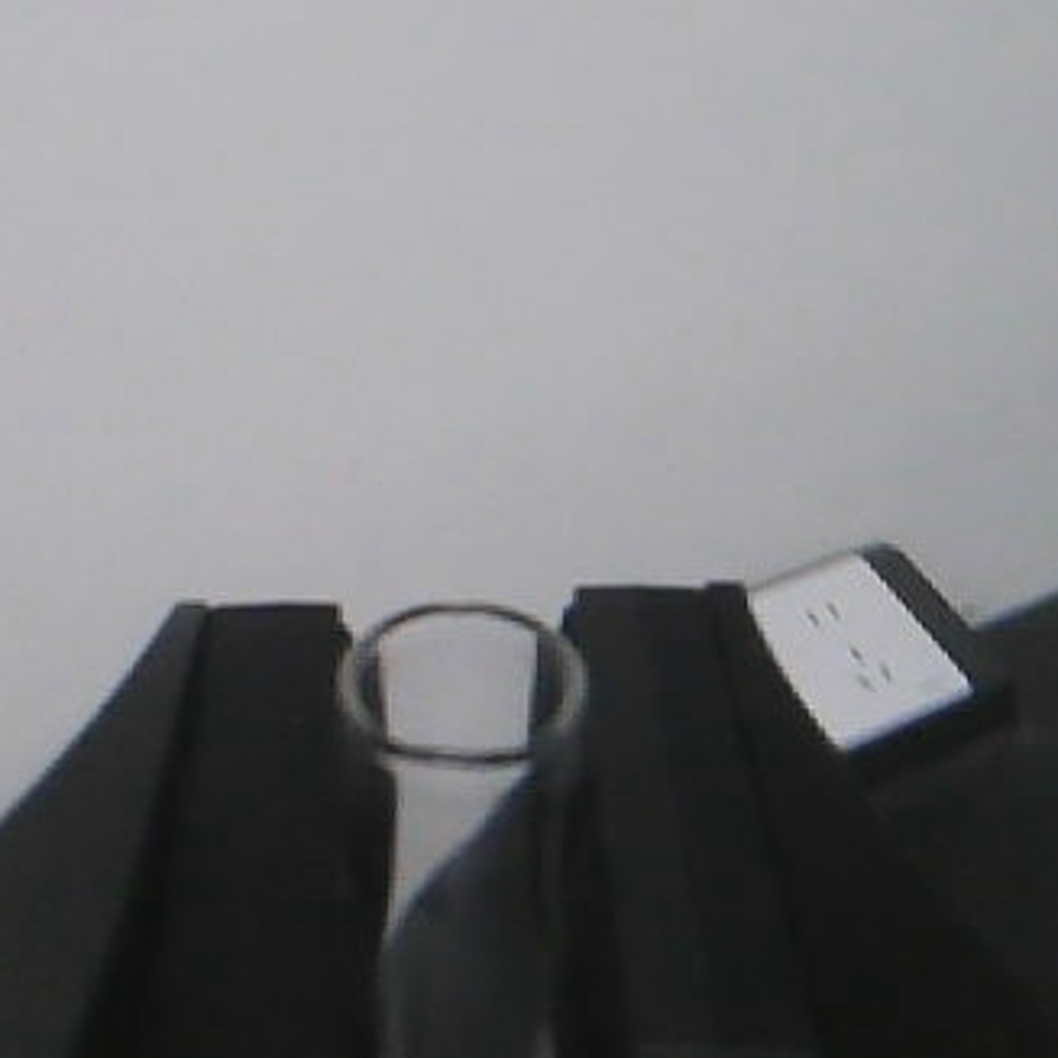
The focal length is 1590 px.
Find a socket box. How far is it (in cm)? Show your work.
Position in the image: (859, 648)
Edges: (819, 565), (943, 751)
Span in the image = sqrt((943 - 819)**2 + (751 - 565)**2) = 224 px
True span ~ 10.7 cm
Depth = focal length * true span / span in the image = 1590 * 10.7 / 224 = 76.0 cm
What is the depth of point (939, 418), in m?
0.86
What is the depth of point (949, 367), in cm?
86.0
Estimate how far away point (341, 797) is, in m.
0.10
